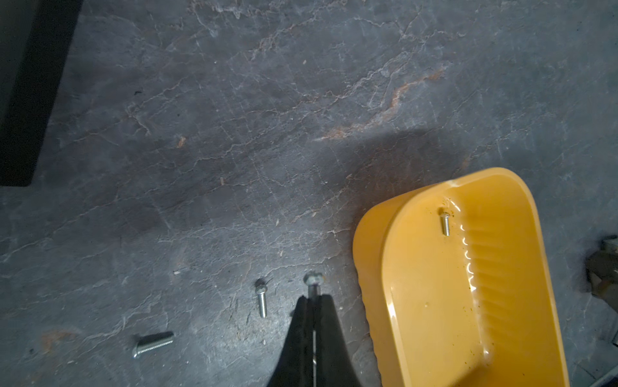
| the spot at pixel (330, 80) camera distance | 0.21 metres |
| distance the spot at pixel (351, 58) to the spot at pixel (485, 134) | 0.19 metres |
| the spot at pixel (351, 58) observed depth | 0.21 metres |
